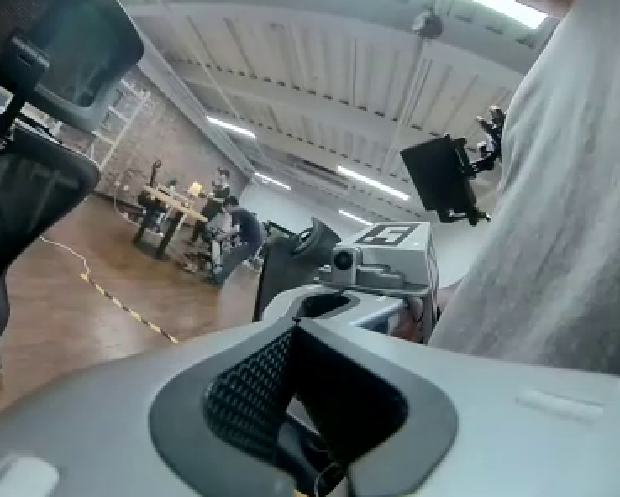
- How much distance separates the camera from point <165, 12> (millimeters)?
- ~1919 millimeters
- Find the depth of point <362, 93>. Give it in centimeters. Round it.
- ~274 centimeters
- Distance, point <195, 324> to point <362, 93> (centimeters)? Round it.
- ~315 centimeters
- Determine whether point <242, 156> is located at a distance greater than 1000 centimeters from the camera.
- no
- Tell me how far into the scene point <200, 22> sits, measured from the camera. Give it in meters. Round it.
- ~2.36 meters
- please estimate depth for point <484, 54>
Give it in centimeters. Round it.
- ~125 centimeters
